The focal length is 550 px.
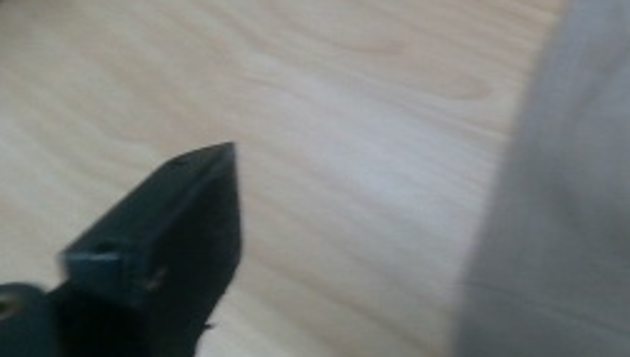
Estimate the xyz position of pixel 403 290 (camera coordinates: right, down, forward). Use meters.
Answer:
(0.029, 0.037, 0.177)

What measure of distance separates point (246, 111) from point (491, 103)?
0.099 meters

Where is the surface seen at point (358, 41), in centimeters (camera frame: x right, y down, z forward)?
(1.9, -6.0, 23.3)

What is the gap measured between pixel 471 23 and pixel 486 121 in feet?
0.166

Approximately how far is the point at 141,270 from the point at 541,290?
0.135 meters

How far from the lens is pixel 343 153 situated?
207 mm

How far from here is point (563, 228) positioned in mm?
172

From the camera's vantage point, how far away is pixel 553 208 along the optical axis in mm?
177

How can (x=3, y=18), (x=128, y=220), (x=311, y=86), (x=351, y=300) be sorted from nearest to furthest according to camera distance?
(x=128, y=220) < (x=351, y=300) < (x=311, y=86) < (x=3, y=18)

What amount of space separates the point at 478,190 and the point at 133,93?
0.501 ft

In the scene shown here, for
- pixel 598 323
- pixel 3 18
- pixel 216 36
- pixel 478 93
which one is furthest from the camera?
pixel 3 18

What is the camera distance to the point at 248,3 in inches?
10.15

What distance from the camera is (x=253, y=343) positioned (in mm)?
181

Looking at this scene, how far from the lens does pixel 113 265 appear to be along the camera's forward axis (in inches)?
2.69

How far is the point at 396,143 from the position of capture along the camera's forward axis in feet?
0.670

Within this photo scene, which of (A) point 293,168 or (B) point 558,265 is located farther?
(A) point 293,168

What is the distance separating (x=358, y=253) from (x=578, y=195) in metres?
0.078

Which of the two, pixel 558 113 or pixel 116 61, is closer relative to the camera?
pixel 558 113

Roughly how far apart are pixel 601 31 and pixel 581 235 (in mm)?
79

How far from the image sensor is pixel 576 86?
0.606 ft

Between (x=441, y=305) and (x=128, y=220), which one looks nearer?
(x=128, y=220)

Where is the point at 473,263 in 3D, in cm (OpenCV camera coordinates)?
(5.3, 2.8, 17.6)

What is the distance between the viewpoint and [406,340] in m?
0.170
